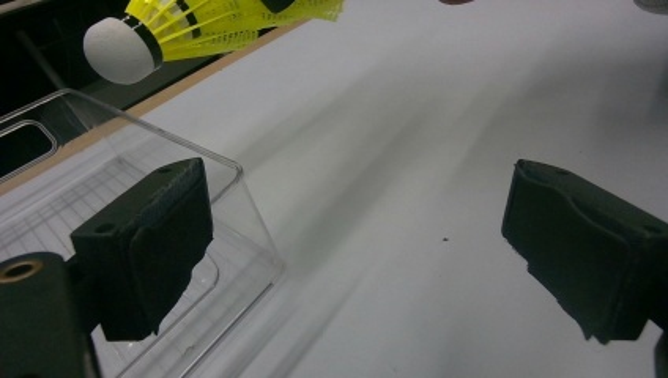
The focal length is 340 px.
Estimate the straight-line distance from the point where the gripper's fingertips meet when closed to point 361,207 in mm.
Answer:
120

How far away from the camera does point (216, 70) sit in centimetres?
54.1

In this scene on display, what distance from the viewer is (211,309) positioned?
0.193 m

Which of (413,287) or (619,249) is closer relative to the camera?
(619,249)

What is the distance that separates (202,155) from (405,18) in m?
0.428

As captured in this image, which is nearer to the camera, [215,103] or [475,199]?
[475,199]

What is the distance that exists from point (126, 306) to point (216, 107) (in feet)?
1.159

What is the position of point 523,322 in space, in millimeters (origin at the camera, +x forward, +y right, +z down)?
(157, 89, 62)

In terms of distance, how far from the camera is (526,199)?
0.276ft

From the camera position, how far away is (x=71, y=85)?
143.3 cm

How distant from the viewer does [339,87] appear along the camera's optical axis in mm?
369

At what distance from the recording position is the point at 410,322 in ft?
0.549

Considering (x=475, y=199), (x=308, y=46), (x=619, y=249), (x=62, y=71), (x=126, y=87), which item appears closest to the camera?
(x=619, y=249)

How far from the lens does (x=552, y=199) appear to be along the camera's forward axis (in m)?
0.076

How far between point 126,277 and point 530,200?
0.092 meters

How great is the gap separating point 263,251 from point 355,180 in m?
0.095

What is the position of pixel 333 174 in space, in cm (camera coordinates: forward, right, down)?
(26.3, 0.1, -1.1)

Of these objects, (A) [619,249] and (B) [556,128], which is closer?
(A) [619,249]

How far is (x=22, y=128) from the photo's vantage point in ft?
0.954

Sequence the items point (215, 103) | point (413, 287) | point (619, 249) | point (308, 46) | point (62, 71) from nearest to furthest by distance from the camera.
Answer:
point (619, 249)
point (413, 287)
point (215, 103)
point (308, 46)
point (62, 71)

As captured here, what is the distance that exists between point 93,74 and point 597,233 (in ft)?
6.157

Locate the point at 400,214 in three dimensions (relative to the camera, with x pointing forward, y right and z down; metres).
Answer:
(0.220, 0.044, 0.017)

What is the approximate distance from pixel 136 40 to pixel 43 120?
22.2 cm

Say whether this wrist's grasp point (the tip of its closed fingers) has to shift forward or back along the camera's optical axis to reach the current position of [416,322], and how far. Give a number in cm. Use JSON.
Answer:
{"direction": "forward", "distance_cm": 5.4}

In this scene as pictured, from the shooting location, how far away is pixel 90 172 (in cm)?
33.5

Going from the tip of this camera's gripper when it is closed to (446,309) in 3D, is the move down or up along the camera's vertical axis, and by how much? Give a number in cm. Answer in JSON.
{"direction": "down", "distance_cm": 5.3}

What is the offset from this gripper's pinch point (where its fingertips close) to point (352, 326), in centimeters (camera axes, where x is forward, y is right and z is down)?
(5.9, -0.1, 6.3)
